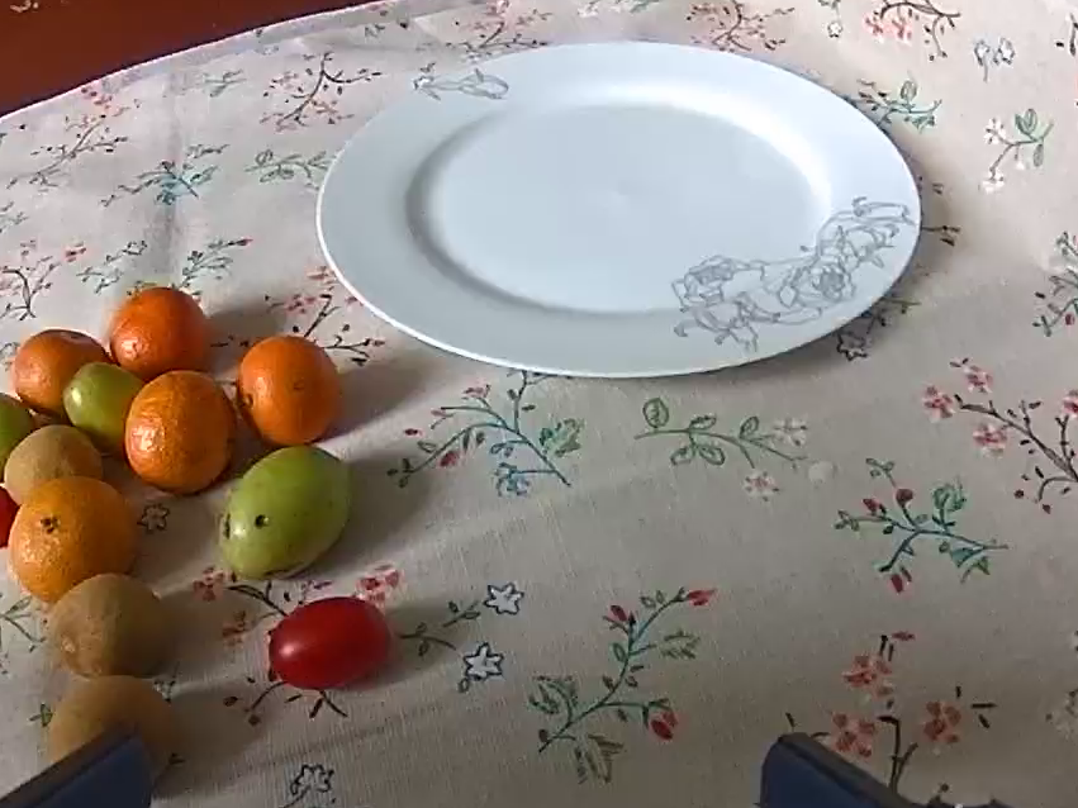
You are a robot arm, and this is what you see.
**Question:** What does the red oval tomato @ <328, 642> measure across?
**Answer:** Approximately 27 mm

**Question:** Range to the red oval tomato @ <328, 642>?
**Answer:** Approximately 203 mm

